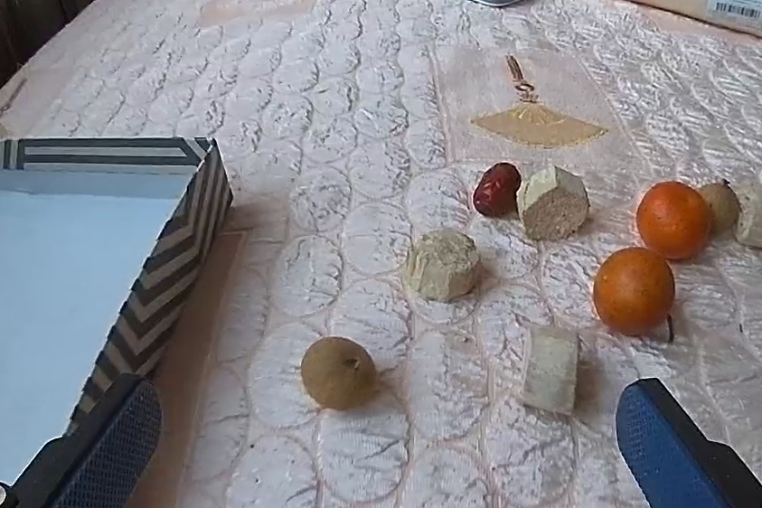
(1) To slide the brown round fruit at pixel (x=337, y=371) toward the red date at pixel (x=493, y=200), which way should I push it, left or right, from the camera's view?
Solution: Right
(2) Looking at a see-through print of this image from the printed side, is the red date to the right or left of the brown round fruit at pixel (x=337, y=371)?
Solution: Right
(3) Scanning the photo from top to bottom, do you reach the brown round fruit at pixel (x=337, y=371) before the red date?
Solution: No
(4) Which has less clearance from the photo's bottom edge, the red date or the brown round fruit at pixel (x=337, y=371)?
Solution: The brown round fruit
